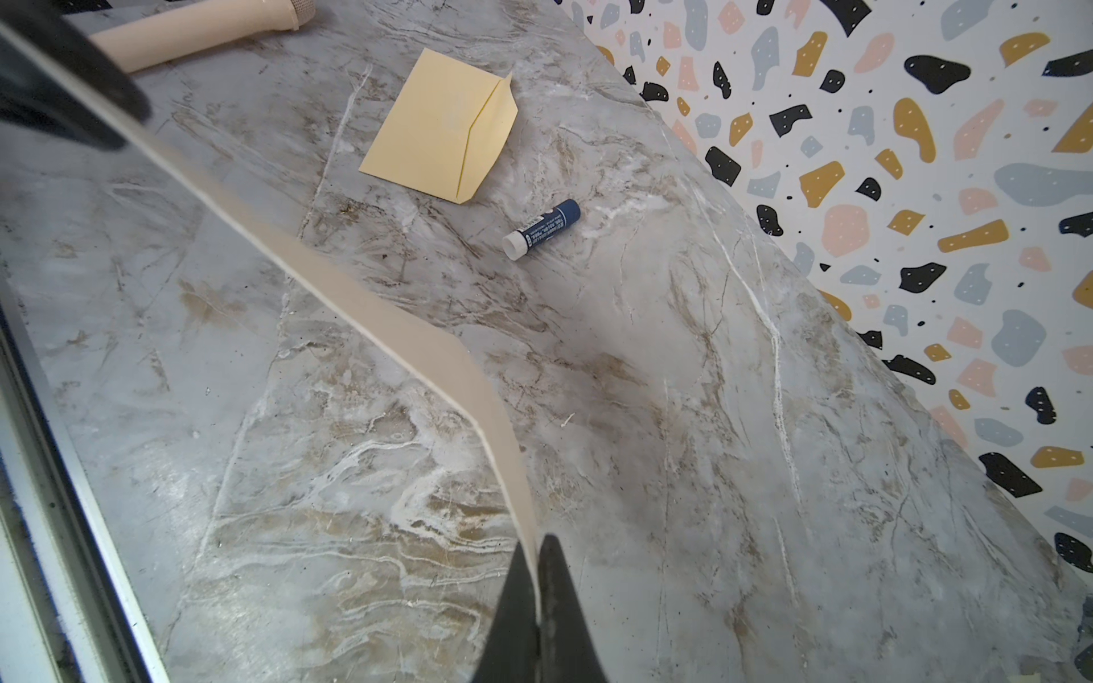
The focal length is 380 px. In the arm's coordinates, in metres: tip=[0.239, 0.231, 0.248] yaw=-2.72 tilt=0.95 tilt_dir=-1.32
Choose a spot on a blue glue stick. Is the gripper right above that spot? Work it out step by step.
Blue glue stick: pixel (548, 223)
Where the gripper would land: (466, 547)
Gap right in the image ~ 0.064 m
Gap up in the image ~ 0.290 m
Image right, in the arm's axes = (cos(yaw), sin(yaw)) = (cos(-2.72), sin(-2.72)) = (-0.912, -0.409)
Image up, in the arm's axes = (-sin(yaw), cos(yaw)) = (0.409, -0.912)
Move = gap right * image right + gap up * image up = 0.064 * (-0.912, -0.409) + 0.290 * (0.409, -0.912) = (0.060, -0.291) m
New position = tip + move = (0.239, 0.231) + (0.060, -0.291) = (0.299, -0.060) m
Length of the move = sqrt(0.060**2 + (-0.291)**2) = 0.297 m
Lined up (within 0.02 m)? 0.297 >= 0.02, so no
